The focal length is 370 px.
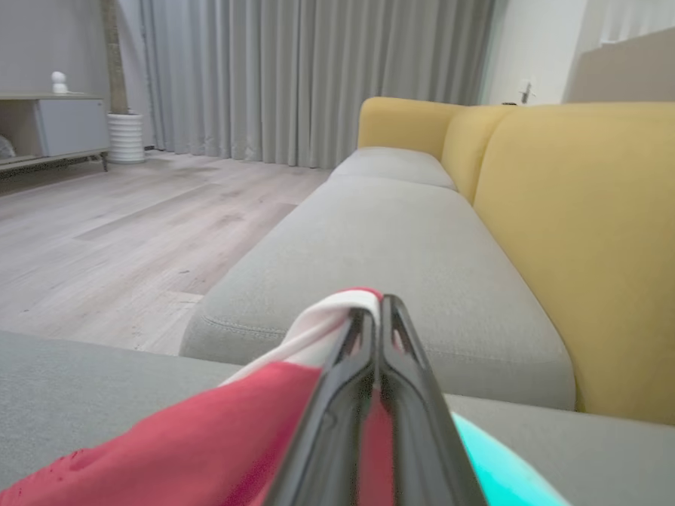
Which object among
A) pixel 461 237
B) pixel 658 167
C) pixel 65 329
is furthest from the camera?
pixel 65 329

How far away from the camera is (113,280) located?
1309 mm

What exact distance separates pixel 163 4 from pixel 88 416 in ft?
12.965

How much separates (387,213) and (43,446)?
31.42 inches

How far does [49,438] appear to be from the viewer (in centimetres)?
27.0

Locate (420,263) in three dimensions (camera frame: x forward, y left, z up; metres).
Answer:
(0.659, -0.149, -0.019)

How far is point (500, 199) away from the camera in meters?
1.059

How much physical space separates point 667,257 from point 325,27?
3.410 meters

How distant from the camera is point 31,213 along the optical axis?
1866 millimetres

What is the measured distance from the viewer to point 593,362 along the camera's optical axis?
47.1 centimetres

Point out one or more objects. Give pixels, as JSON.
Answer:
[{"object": "shorts", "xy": [192, 446]}]

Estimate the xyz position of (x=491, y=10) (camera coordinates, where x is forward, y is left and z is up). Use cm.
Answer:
(297.6, -123.1, 194.2)

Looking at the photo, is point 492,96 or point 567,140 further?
point 492,96

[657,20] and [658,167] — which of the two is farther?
[657,20]

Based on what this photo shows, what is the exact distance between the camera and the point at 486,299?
56.7 centimetres

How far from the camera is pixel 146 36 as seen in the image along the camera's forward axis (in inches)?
135.36

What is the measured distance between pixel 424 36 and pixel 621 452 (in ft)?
11.369

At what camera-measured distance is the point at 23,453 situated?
0.839 ft
